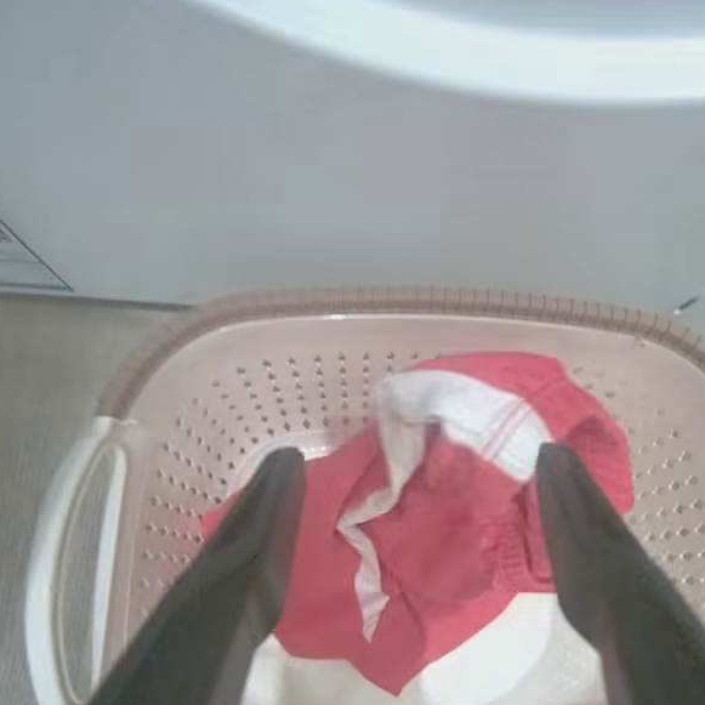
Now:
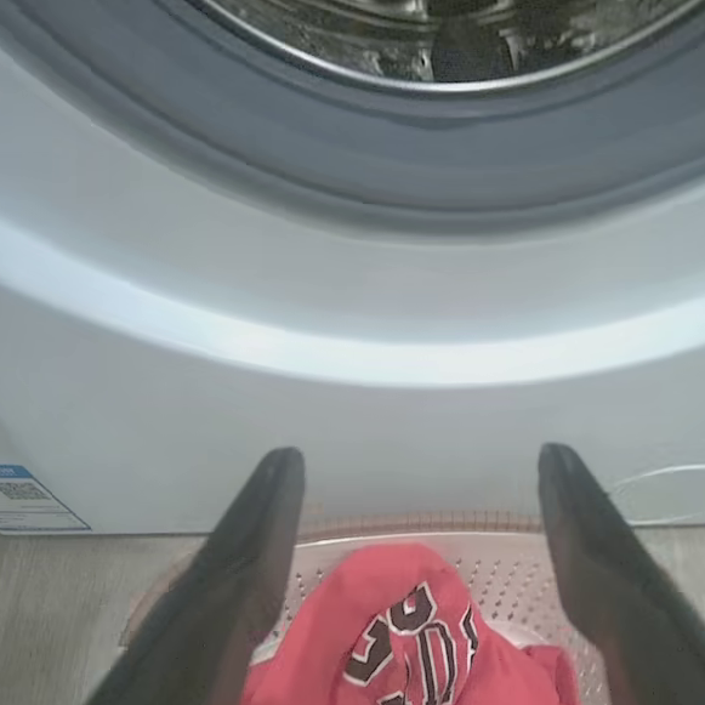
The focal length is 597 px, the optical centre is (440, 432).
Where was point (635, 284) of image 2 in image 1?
out of view
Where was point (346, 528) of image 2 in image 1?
[379, 300]
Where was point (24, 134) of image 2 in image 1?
out of view
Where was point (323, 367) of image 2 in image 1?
[368, 45]
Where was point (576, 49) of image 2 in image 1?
out of view
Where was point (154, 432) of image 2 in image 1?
[132, 144]
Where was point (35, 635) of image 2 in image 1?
[16, 408]
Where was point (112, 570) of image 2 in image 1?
[99, 344]
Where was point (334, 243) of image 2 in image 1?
out of view
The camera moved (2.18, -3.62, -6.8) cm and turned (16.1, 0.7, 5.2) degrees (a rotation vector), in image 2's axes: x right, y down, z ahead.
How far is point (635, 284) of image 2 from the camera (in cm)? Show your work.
Same point in image 1: out of view, so can't triangulate
Estimated depth ≈ 28.1 cm
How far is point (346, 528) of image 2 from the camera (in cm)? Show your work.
Same point in image 1: (379, 300)
Lens distortion: small
Corrected for the turn = (379, 300) rotated by (-16.1, -0.7, -5.2) degrees = (369, 476)
Shift in y = 476 − 528 = -52 px
Pixels from centre = 476 − 432 = 44 px
Depth = (focal length × move down − pixels from centre × move ahead) ÷ shift = (597 × (-3.62) − 44 × (-6.8)) ÷ (-52) = (-2161.14 − (-299.2)) ÷ (-52) = -1861.94 ÷ (-52) = 35.8 cm
